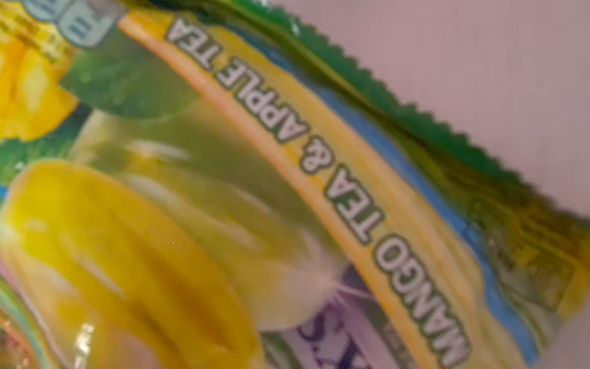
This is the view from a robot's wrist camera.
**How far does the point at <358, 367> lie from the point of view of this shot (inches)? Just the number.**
2.8

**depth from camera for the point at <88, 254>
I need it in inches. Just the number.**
2.7

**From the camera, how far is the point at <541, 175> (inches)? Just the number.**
3.8

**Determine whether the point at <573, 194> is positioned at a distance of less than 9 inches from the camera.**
yep

